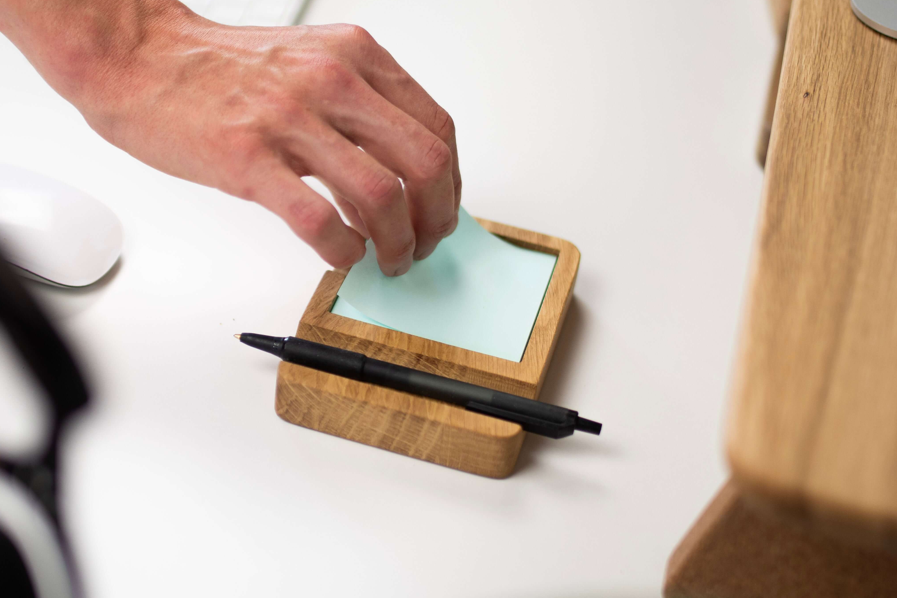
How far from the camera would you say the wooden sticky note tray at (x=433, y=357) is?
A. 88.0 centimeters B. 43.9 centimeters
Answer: B
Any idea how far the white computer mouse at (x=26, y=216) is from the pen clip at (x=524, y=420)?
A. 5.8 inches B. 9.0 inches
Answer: B
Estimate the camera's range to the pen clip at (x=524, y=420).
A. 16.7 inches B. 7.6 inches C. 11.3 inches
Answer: A
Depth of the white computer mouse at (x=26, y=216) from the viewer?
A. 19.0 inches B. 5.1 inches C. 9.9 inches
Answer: A
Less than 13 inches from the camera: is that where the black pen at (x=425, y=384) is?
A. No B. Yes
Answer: A
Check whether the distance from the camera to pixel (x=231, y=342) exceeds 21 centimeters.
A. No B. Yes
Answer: B
